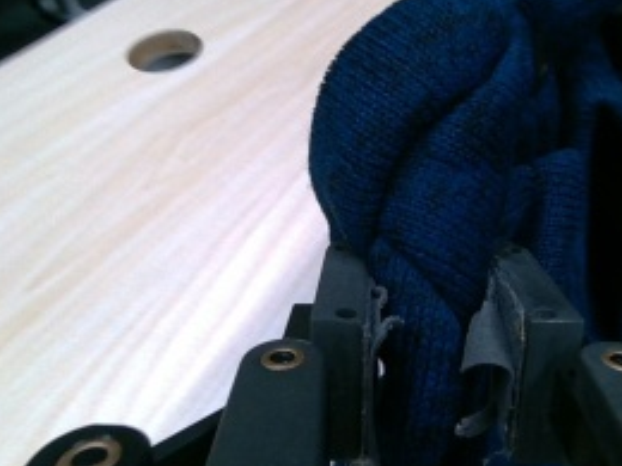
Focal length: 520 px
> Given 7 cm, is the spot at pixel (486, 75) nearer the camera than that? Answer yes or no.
no
